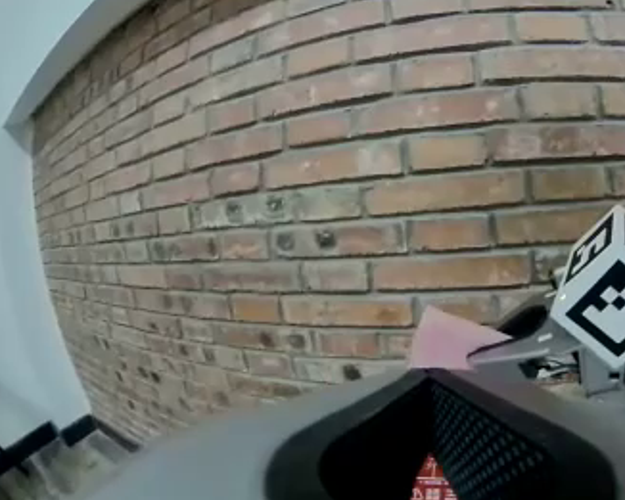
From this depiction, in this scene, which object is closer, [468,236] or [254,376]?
[468,236]

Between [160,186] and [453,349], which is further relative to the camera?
[160,186]

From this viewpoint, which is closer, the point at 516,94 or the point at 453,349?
the point at 453,349

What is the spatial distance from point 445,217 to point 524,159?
139mm

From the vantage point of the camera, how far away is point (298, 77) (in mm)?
446

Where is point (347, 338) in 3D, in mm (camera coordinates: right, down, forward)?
(55, 150, 487)

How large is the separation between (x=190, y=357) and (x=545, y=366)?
0.739m

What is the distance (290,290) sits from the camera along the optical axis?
52.1cm

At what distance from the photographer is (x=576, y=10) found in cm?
21.6

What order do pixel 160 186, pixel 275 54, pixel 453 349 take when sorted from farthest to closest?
1. pixel 160 186
2. pixel 275 54
3. pixel 453 349

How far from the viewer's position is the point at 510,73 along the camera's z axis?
0.288 m

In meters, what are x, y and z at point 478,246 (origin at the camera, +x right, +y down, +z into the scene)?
(0.227, -0.004, 0.356)

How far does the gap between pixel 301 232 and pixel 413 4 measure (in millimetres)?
402

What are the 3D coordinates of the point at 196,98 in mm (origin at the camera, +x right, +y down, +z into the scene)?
(-247, -292, 561)

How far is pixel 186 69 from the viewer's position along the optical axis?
0.567m

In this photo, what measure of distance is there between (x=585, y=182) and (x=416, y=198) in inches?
9.66

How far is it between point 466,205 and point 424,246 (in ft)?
0.279

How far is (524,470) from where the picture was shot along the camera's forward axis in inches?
1.92

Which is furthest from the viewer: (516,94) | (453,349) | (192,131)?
(192,131)

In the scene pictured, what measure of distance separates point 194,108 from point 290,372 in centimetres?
54.9

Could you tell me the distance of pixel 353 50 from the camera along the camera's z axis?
0.392 m

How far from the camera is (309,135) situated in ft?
1.478

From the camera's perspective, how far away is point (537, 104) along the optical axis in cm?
27.9
